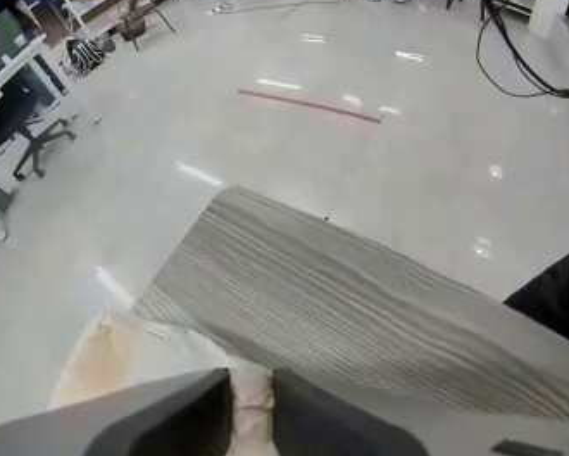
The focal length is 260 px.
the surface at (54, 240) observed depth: 1.1 metres
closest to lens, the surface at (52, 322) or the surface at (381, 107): the surface at (52, 322)
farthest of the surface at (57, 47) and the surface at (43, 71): the surface at (57, 47)
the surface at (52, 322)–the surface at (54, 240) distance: 0.5 metres
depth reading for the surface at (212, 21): 2.0 metres
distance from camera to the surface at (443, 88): 1.3 metres
